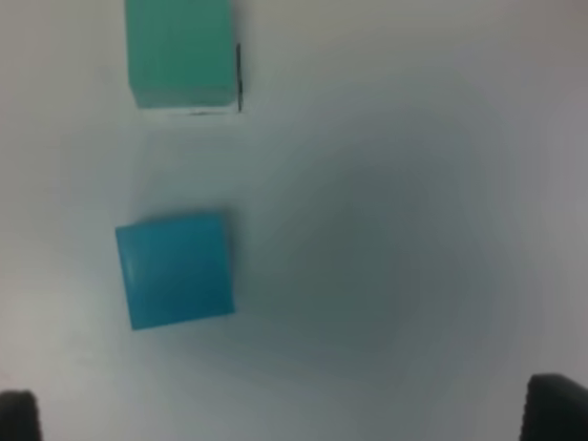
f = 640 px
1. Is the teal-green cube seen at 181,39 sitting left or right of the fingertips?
left
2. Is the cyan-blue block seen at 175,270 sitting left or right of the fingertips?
left
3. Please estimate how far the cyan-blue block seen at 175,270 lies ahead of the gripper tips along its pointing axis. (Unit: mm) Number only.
126
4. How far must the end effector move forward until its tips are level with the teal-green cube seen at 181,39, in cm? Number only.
16.3
